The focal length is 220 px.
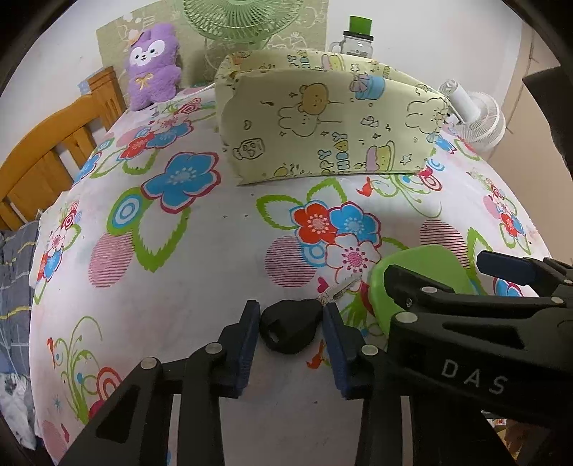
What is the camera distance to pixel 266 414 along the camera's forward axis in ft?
0.311

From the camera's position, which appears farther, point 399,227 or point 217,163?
point 217,163

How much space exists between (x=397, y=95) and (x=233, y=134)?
12.4 cm

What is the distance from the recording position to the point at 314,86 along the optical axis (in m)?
0.110

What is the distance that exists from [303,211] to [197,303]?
0.102 m

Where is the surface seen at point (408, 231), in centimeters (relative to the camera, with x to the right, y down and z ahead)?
(9.7, -1.6, 16.2)

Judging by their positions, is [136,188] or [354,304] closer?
[354,304]

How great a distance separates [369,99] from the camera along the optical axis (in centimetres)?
12.2

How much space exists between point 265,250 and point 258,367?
76 millimetres

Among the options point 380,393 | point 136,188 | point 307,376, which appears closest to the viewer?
point 380,393

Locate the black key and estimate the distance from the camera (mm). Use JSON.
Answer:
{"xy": [290, 325], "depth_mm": 114}

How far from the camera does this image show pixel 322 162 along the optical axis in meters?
0.172

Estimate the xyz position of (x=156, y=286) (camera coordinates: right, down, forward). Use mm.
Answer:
(-93, 25, 132)

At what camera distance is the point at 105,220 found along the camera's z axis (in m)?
0.163

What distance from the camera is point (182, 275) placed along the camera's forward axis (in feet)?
0.452

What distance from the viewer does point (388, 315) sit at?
120 mm

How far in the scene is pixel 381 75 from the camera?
19.3 cm

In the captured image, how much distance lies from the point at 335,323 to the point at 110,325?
0.500 ft
